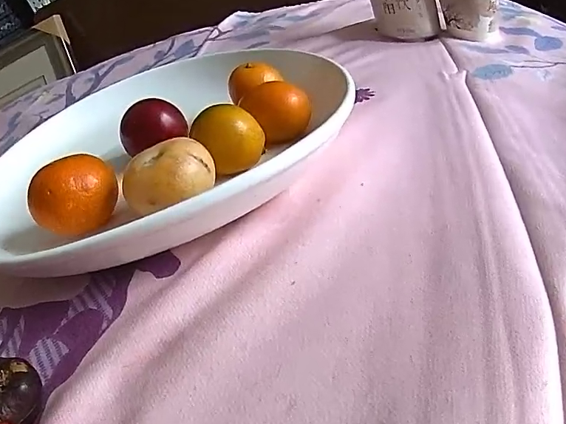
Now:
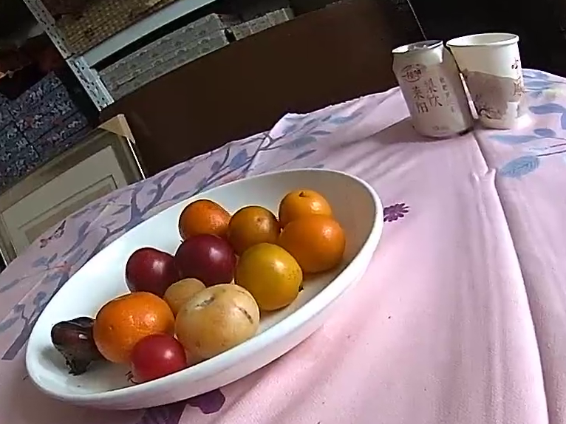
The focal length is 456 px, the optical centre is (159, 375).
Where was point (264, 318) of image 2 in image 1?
[222, 178]
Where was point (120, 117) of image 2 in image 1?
[55, 17]
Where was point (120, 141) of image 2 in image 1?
[54, 41]
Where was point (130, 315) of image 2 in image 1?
[70, 177]
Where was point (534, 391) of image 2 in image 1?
[528, 266]
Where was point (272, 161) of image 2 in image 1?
[221, 50]
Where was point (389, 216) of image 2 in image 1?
[354, 99]
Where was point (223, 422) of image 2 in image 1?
[181, 285]
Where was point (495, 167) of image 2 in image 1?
[466, 69]
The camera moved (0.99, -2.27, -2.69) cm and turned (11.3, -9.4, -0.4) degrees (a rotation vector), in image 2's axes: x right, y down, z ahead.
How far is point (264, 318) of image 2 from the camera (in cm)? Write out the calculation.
Same point in image 1: (222, 178)
Lens distortion: too large to triangulate
Depth ≈ 24.9 cm
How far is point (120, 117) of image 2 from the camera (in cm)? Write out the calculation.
Same point in image 1: (55, 17)
Lens distortion: too large to triangulate
Depth ≈ 116.3 cm
